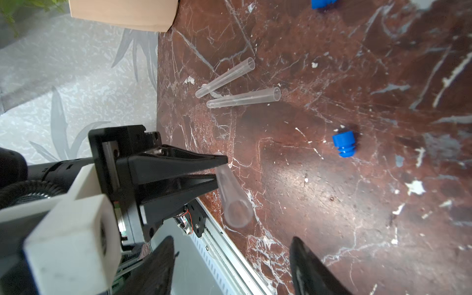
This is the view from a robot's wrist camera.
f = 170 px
Q: lateral offset of the tube at (246, 66) from the end effector's fingertips. Measure in millimeters. A rough figure will do. Return JSON. Count left as positive. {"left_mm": -20}
Give the horizontal offset in the image from the fingertips to the blue stopper at (343, 139). Measure in millimeters. A rough figure will do. Return JSON. Count left as positive. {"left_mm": -98}
quick one: wrist camera frame, up or down for the fingers to point at the tube at (246, 66)
Return JSON. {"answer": "up"}
Is the blue stopper at (343, 139) beyond where the jaws end up after a 32 mm advance along their pointing direction? Return JSON. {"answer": true}
